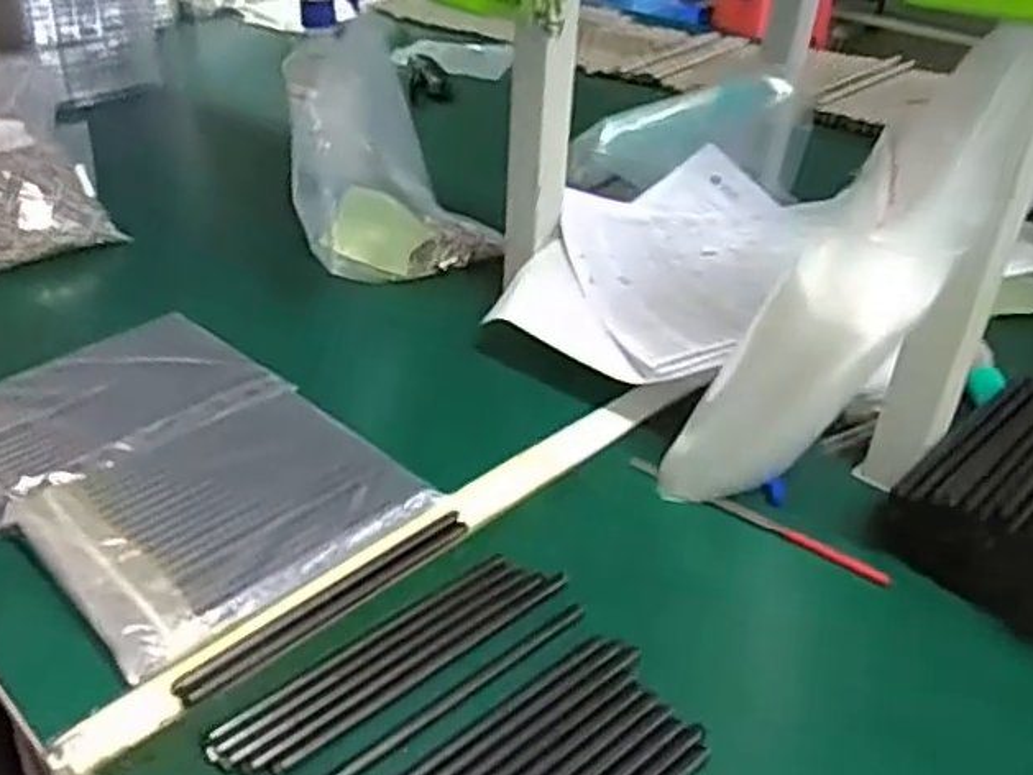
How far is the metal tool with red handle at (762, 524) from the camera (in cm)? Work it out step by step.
Edges: (630, 458), (891, 583)
True size ≈ 16.4 cm
Size in pixels = √((891 - 630)² + (583 - 458)²) = 289 px
Focal length ≈ 970 px
Depth = focal length · true size / size in pixels = 970 · 16.4 / 289 = 55.0 cm
